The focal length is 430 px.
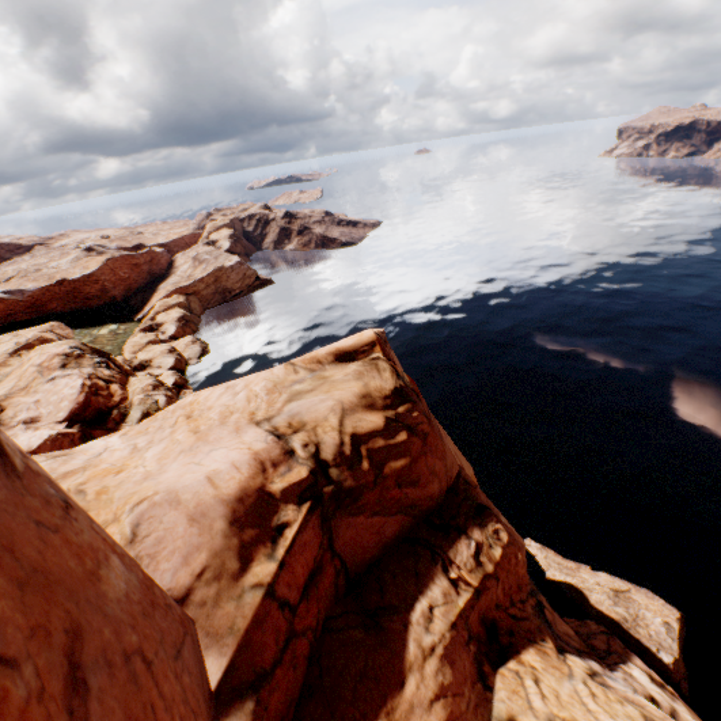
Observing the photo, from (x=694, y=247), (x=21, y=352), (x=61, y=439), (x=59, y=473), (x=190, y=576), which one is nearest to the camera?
(x=190, y=576)

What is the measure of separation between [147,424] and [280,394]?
536 centimetres

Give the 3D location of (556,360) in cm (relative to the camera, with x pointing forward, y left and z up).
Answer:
(5162, -2328, 7)

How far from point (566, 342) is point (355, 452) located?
48033 mm

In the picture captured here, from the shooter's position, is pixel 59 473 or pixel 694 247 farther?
pixel 694 247

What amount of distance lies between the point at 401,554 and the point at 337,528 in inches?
102

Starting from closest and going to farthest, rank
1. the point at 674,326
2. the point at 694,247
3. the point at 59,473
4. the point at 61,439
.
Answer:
1. the point at 59,473
2. the point at 61,439
3. the point at 674,326
4. the point at 694,247

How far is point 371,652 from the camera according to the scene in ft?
39.0

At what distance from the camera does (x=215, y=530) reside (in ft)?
37.9

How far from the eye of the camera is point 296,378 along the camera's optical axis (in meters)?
17.7

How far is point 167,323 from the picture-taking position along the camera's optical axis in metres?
72.5

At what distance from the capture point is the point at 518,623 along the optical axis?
568 inches

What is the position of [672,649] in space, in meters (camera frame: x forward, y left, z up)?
(23.10, -16.20, -14.96)

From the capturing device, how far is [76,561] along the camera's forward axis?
439cm

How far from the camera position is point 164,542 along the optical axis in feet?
36.0

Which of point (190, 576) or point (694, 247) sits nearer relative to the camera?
point (190, 576)

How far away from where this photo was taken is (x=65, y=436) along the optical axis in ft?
141

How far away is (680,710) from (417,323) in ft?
178

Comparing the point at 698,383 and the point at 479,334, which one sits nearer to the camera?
the point at 698,383

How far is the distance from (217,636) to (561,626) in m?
12.9

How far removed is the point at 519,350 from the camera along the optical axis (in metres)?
54.7

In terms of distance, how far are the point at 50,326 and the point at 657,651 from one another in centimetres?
8176

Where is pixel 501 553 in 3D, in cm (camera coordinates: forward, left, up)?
(1502, -479, -652)
